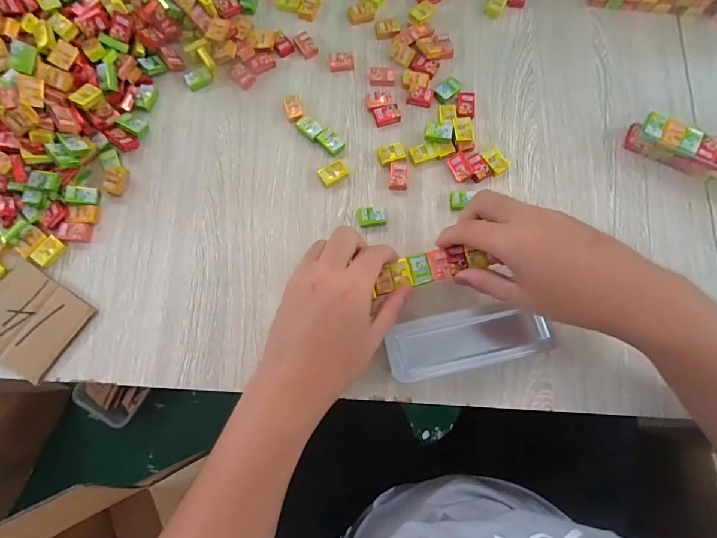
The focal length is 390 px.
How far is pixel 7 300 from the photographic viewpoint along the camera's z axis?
34.9 centimetres

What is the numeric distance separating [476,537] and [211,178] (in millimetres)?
391

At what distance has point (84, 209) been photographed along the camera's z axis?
1.207ft

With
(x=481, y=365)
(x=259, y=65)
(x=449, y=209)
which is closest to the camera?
(x=481, y=365)

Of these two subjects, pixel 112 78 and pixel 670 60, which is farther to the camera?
pixel 670 60

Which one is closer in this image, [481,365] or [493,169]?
[481,365]

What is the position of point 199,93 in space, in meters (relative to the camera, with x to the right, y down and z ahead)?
(-0.166, -0.184, 0.409)

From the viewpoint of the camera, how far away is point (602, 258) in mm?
256

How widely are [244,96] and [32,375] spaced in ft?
1.08

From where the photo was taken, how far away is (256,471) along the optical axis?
0.863 feet

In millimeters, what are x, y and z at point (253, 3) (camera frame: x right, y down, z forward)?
(-116, -292, 432)

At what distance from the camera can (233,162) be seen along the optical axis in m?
0.39

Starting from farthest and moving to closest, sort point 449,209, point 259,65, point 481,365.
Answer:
point 259,65, point 449,209, point 481,365

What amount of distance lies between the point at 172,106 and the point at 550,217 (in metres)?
0.38

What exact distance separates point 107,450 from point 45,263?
0.78 meters

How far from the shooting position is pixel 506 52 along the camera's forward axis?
1.403 ft

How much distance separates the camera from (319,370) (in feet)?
0.88

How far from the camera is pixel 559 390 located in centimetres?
32.9

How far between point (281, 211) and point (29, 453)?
3.209ft

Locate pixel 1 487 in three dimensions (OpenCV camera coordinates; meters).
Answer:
(-0.775, 0.476, 0.832)

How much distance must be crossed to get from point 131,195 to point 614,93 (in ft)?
1.67

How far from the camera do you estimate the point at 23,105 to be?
1.129ft
